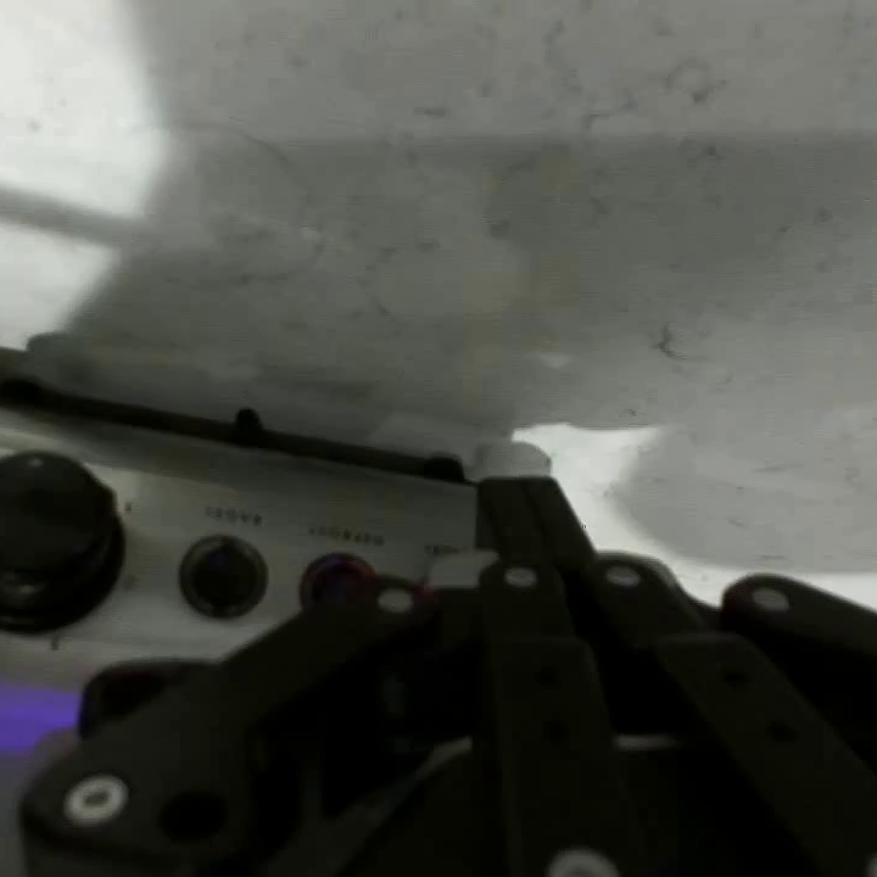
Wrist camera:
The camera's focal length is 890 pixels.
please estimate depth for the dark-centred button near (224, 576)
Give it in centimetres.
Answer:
17.0cm
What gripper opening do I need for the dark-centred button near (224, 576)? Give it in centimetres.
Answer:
1.7cm
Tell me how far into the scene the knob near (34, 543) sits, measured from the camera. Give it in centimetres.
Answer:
15.3cm
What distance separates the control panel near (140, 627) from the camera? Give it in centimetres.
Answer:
16.1cm
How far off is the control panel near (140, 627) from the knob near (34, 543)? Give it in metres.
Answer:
0.024m
